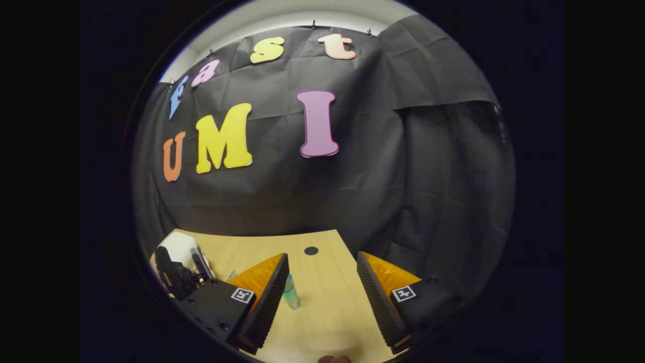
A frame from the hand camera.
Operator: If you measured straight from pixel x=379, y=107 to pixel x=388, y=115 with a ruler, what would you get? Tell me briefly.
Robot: Roughly 64 millimeters in a straight line.
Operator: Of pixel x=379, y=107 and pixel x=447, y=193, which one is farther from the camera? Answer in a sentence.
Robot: Pixel x=379, y=107 is further.
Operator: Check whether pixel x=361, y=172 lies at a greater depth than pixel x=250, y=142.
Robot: yes
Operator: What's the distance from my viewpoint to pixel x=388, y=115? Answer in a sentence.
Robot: Its depth is about 700 millimeters.
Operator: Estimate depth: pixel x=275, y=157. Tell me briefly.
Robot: Roughly 664 millimeters from the viewpoint.
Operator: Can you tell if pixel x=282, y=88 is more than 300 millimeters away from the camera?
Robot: yes
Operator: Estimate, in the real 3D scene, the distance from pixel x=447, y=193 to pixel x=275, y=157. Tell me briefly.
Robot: 777 millimeters or so.
